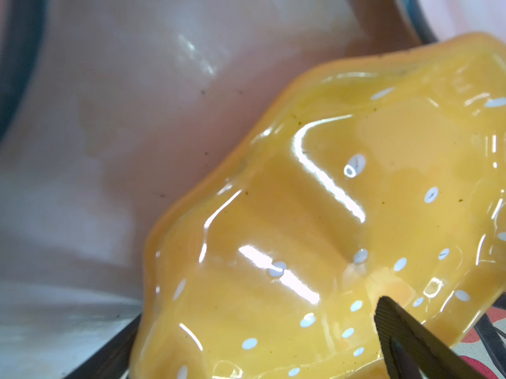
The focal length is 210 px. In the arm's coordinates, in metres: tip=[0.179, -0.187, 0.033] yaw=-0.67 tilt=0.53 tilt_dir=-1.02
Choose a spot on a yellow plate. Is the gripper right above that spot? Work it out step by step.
Yellow plate: pixel (386, 186)
Where the gripper would land: (270, 304)
Error right in the image: about 0.056 m
Error up in the image: about 0.044 m
Image right, in the arm's axes = (cos(yaw), sin(yaw)) = (cos(-0.67), sin(-0.67)) = (0.784, -0.621)
Image up, in the arm's axes = (-sin(yaw), cos(yaw)) = (0.621, 0.784)
Move = error right * image right + error up * image up = 0.056 * (0.784, -0.621) + 0.044 * (0.621, 0.784) = (0.071, 0.000) m
Target = tip + move = (0.179, -0.187) + (0.071, 0.000) = (0.250, -0.187) m
Length of the move = sqrt(0.071^2 + 0.000^2) = 0.071 m
Lined up (within 0.02 m)? 0.071 >= 0.02, so no
